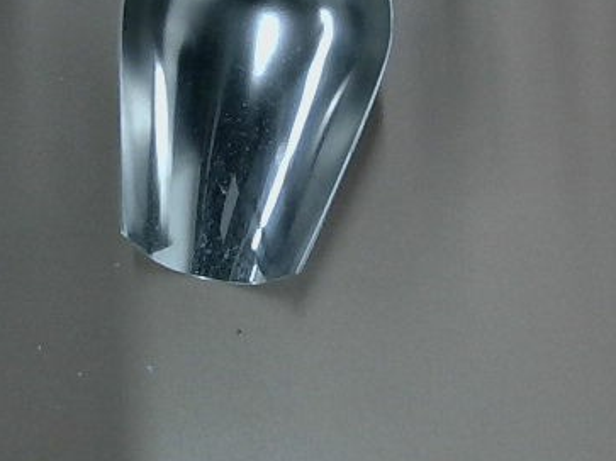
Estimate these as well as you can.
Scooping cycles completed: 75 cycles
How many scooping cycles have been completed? A total of 75 cycles have been completed.
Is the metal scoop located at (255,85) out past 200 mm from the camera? Yes.
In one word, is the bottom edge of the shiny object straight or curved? Curved
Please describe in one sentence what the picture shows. A shiny, scoop-like metal object extends from the top of the view over a plain grey-brown surface with a few tiny specks on it.
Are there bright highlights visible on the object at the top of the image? Yes, there are.
